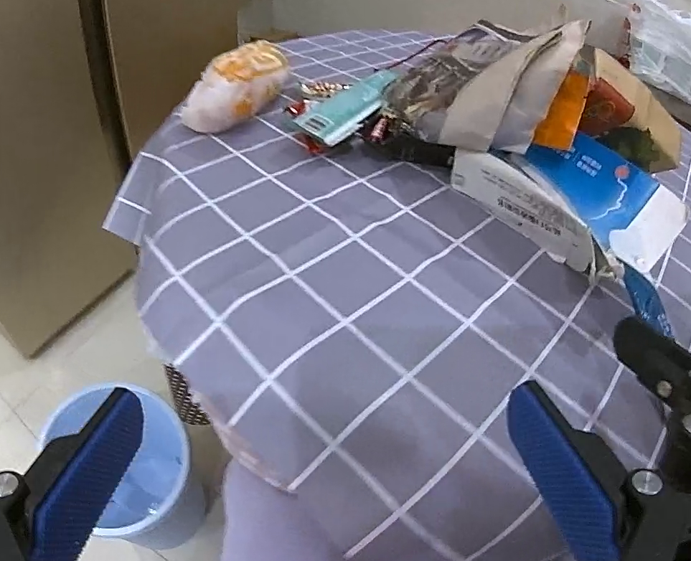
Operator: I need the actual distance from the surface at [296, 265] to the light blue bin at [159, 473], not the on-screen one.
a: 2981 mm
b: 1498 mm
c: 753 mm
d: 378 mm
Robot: c
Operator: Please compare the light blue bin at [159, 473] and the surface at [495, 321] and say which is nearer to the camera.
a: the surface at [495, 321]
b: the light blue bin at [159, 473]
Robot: a
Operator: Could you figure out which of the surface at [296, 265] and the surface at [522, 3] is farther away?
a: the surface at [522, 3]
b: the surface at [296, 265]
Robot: a
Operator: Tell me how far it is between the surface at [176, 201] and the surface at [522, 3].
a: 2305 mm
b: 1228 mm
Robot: b
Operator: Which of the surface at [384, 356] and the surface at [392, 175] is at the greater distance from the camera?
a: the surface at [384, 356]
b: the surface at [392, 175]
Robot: b
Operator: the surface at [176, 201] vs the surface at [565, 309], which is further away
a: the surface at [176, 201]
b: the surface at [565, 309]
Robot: a
